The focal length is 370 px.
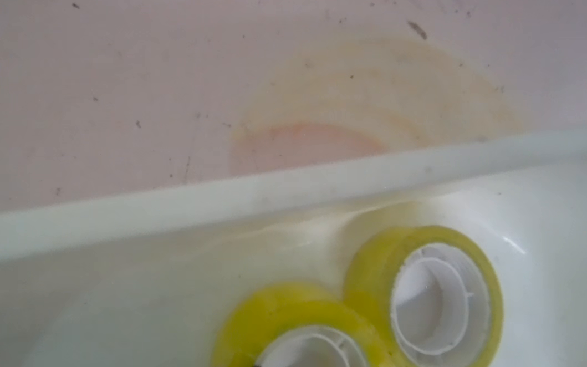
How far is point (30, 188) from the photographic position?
0.303 ft

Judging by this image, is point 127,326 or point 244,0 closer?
point 127,326

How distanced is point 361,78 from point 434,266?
6.5 cm

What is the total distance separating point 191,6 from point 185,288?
0.08m

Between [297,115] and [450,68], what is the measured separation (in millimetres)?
65

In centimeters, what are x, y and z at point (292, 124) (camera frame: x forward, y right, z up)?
(12.5, -0.1, 1.8)

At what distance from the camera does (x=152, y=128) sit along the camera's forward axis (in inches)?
4.21

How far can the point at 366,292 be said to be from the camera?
12.2cm

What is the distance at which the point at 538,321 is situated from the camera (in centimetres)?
15.3

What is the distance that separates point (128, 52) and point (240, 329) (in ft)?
0.27

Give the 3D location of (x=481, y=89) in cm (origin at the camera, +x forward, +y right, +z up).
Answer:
(15.7, 7.0, 3.4)

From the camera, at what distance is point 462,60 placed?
0.507 ft

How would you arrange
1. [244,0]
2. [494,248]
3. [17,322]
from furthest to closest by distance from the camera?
[494,248], [244,0], [17,322]

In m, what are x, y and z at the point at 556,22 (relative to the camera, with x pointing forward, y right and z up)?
(0.176, 0.107, 0.063)

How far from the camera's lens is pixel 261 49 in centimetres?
12.3

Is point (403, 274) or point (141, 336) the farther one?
point (403, 274)

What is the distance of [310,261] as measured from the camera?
0.12 metres

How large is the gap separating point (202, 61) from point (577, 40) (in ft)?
0.53

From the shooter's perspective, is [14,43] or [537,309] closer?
[14,43]

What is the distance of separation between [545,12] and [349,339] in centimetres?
15.3

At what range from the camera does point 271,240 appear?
0.387ft

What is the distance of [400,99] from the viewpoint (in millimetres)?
142

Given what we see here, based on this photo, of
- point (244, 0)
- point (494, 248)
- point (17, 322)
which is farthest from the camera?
point (494, 248)
